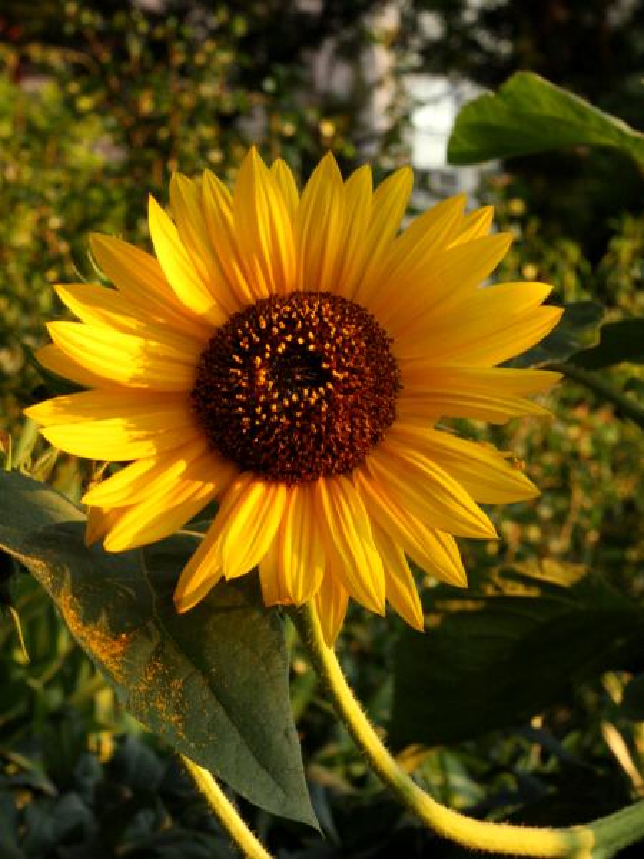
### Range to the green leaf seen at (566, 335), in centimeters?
It's 63.9 centimeters away.

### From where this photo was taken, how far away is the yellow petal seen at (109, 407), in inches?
The camera is 19.9 inches from the yellow petal seen at (109, 407).

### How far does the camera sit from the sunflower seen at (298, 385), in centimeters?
The sunflower seen at (298, 385) sits about 53.7 centimeters away.

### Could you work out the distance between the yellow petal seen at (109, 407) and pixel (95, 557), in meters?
Around 0.042 meters.

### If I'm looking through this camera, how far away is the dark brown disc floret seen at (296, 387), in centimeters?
The depth is 53.5 centimeters.

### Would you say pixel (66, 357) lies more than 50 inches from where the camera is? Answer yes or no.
No.

